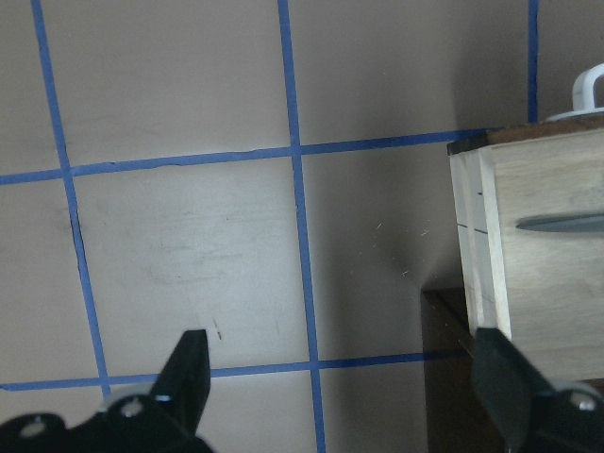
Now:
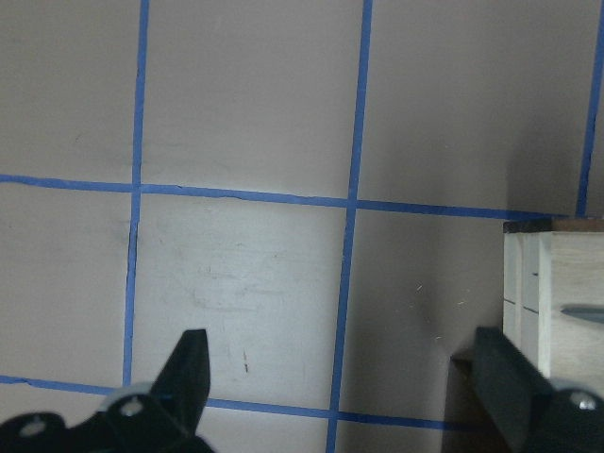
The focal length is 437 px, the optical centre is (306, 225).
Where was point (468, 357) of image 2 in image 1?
[437, 286]
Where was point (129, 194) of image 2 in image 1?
[61, 180]
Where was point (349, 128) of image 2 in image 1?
[279, 70]
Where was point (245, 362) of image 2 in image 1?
[217, 330]
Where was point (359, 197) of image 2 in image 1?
[302, 143]
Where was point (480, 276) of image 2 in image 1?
[439, 203]
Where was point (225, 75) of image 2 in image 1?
[135, 32]
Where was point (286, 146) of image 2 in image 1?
[216, 101]
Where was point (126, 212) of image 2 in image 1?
[62, 200]
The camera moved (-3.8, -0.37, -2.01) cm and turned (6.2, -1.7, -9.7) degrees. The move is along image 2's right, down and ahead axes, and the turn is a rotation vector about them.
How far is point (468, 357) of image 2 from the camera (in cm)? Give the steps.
Same point in image 1: (437, 286)
Lens distortion: small
Corrected for the turn = (437, 286) rotated by (-6.2, 1.7, 9.7) degrees = (438, 359)
Disparity in x = 438 - 468 = -30 px
Pixels from centre = 438 - 306 = 132 px
Depth = (focal length * move right - pixels from centre * move ahead) / disparity = (437 * (-3.8) - 132 * (-2.01)) / (-30) = (-1660.6 - (-265.32)) / (-30) = -1395.28 / (-30) = 46.5 cm
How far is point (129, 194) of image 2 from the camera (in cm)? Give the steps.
Same point in image 1: (61, 180)
Lens distortion: small
Corrected for the turn = (61, 180) rotated by (-6.2, 1.7, 9.7) degrees = (87, 189)
Disparity in x = 87 - 129 = -42 px
Pixels from centre = 87 - 306 = -219 px
Depth = (focal length * move right - pixels from centre * move ahead) / disparity = (437 * (-3.8) - (-219) * (-2.01)) / (-42) = (-1660.6 - 440.19) / (-42) = -2100.79 / (-42) = 50.0 cm
